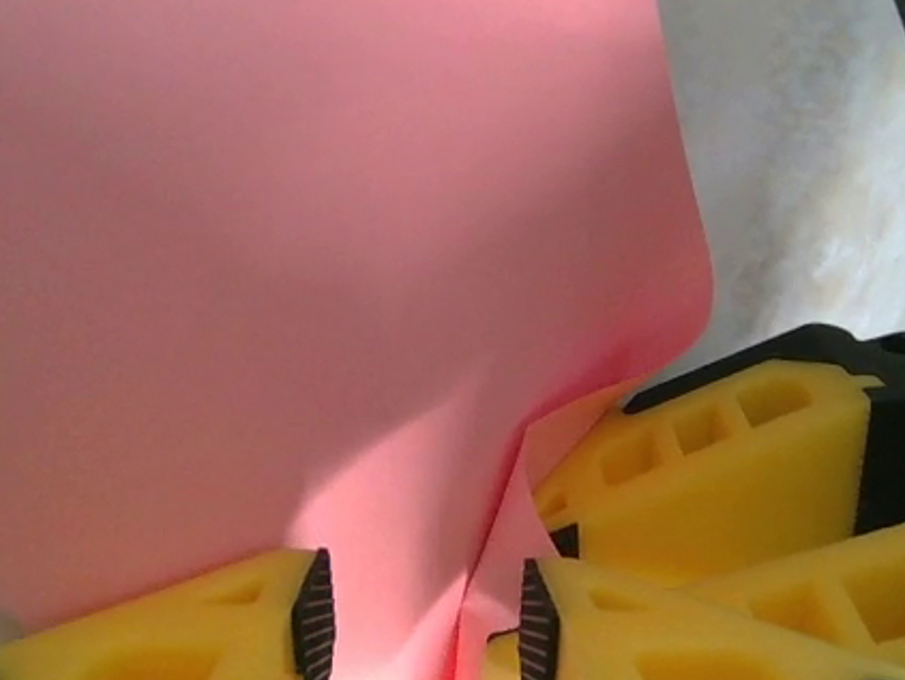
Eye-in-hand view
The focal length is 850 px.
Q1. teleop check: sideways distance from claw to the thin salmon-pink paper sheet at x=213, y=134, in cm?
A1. left by 2.0 centimeters

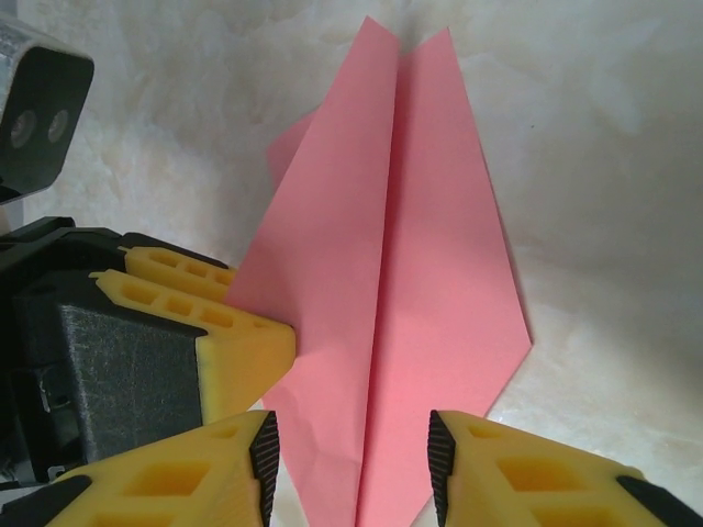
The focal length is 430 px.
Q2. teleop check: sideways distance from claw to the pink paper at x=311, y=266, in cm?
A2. left by 1.4 centimeters

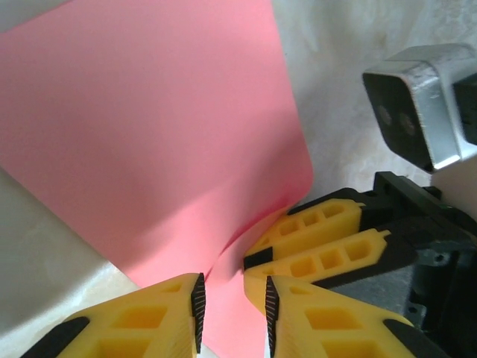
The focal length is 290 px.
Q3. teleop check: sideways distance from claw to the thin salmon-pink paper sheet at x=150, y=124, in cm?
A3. left by 2.8 centimeters

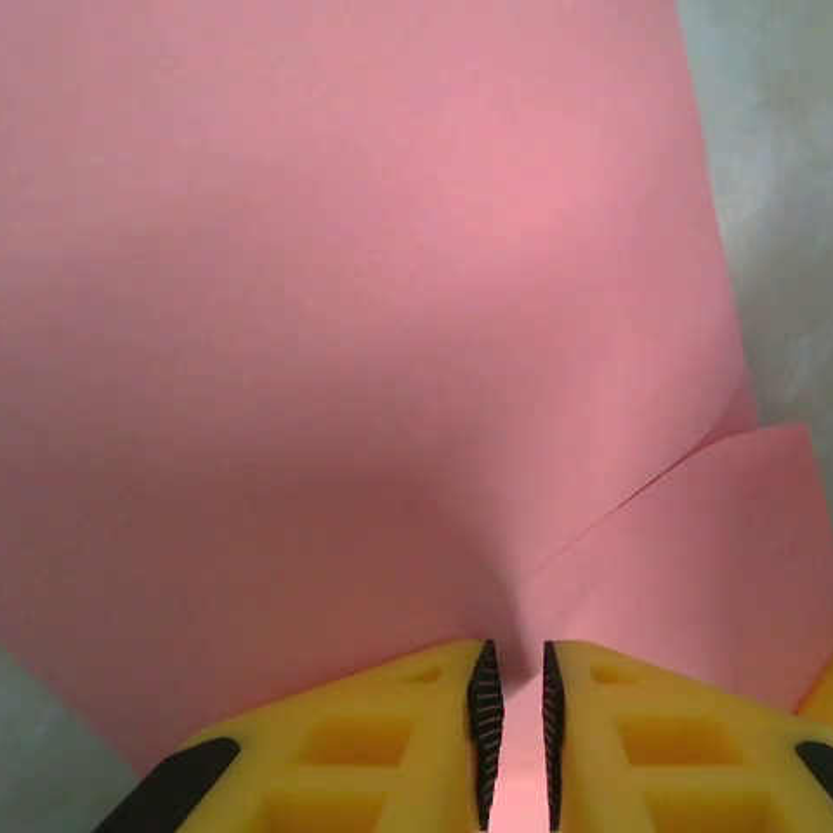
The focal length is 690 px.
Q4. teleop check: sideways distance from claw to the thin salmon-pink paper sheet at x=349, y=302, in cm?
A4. left by 1.8 centimeters

